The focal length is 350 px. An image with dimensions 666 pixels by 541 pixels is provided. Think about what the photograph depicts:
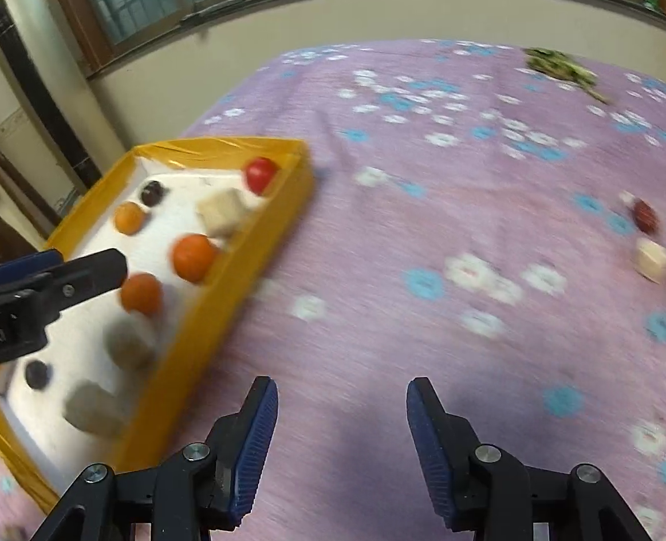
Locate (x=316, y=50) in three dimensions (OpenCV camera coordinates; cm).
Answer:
(-3.1, -40.9, 55.9)

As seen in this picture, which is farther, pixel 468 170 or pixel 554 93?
pixel 554 93

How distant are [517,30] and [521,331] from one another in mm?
1181

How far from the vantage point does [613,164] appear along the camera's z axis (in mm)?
236

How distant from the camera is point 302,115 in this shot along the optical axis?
38.2cm

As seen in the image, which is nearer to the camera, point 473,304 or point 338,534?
point 338,534

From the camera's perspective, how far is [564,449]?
12.5 cm

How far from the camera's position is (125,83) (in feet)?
4.63

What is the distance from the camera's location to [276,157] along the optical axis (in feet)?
0.94

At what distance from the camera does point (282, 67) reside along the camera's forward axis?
0.52 metres

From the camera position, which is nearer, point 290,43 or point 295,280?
point 295,280

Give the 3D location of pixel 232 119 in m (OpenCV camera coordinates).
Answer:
(-0.133, -0.202, 0.424)

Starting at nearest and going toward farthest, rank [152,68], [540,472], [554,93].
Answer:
[540,472] < [554,93] < [152,68]

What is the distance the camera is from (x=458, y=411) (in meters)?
0.15

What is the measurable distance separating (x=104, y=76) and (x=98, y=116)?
0.782 feet

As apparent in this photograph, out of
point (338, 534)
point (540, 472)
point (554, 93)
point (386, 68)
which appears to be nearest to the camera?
point (540, 472)

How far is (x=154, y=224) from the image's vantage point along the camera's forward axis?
302 millimetres

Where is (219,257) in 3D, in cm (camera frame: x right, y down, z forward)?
(-8.0, -1.0, 24.0)

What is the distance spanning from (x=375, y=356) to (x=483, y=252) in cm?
9.4

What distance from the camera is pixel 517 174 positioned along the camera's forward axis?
245 millimetres

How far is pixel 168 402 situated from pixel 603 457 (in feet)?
0.74

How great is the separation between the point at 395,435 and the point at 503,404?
5.6cm
